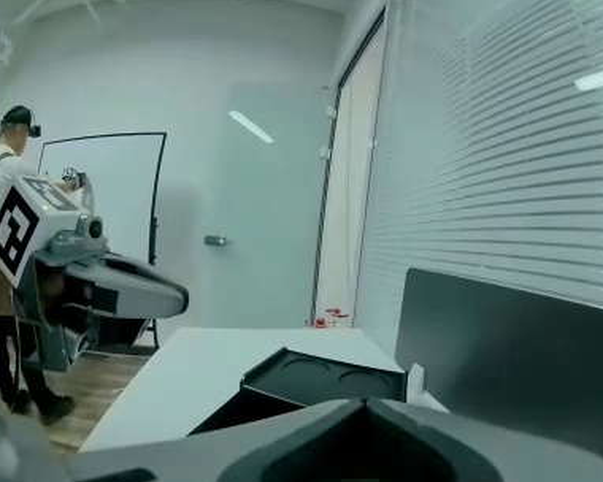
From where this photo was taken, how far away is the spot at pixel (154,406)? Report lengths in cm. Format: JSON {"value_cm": 33.3}
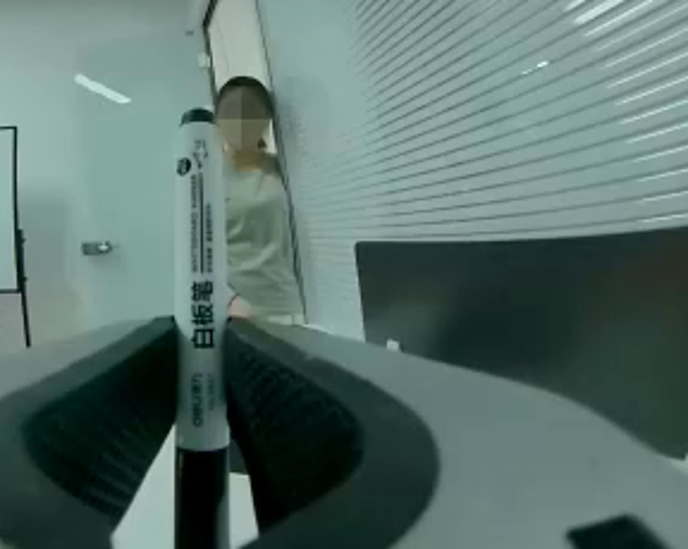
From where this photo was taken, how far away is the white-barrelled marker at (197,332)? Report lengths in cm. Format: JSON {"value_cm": 11.1}
